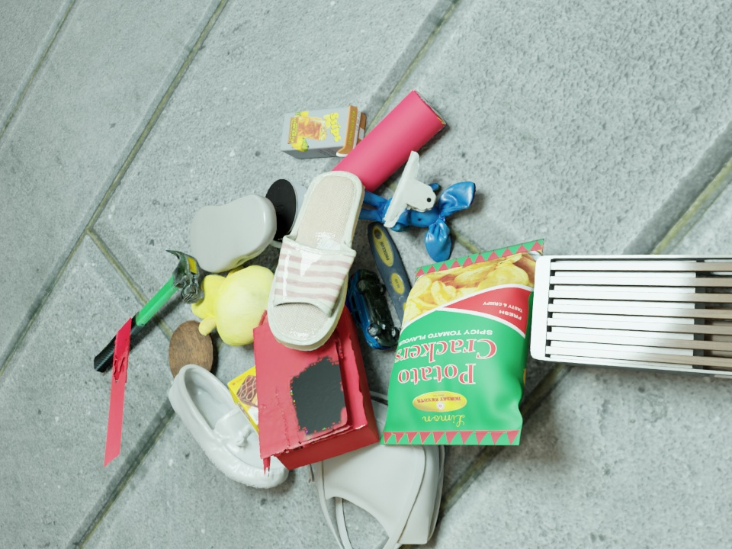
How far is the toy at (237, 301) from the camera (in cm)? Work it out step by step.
Edges: (190, 305), (266, 305)
Actual span ≈ 12.1 cm
Apparent span = 266 - 190 = 76 px
Focal length ≈ 700 px
Distance = focal length · actual span / apparent span = 700 · 12.1 / 76 = 111.4 cm
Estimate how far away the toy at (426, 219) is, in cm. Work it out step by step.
Edges: (364, 200), (473, 200)
Actual span ≈ 15.1 cm
Apparent span = 473 - 364 = 109 px
Distance = focal length · actual span / apparent span = 700 · 15.1 / 109 = 97.0 cm
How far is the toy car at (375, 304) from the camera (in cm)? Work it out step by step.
Edges: (356, 270), (384, 350)
Actual span ≈ 11.9 cm
Apparent span = √((384 - 356)² + (350 - 270)²) = 85 px
Distance = focal length · actual span / apparent span = 700 · 11.9 / 85 = 98.0 cm
